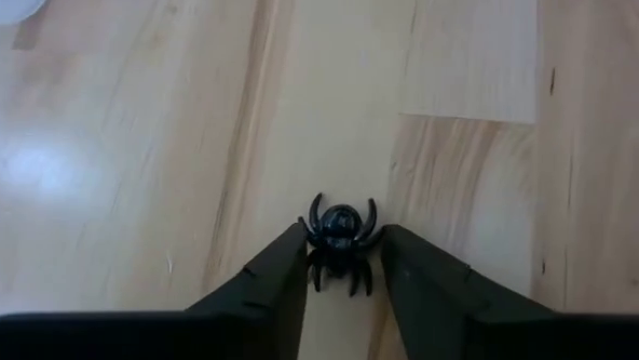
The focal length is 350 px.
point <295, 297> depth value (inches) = 3
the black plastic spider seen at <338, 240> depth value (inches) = 4
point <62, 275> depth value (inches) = 5
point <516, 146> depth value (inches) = 4
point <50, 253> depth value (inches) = 5
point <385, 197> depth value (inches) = 4
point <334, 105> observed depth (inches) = 5
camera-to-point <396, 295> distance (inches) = 4
